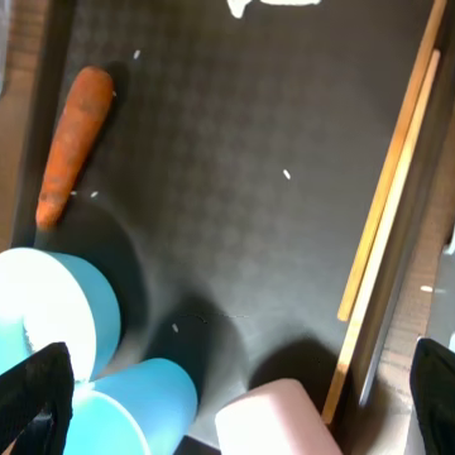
The answer for where the carrot is vertically in the image relative to the blue cup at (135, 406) is up.
For horizontal centring in the image, the carrot has to move to the right.
For the blue cup to be centred across the width of the image, it must move to the right.
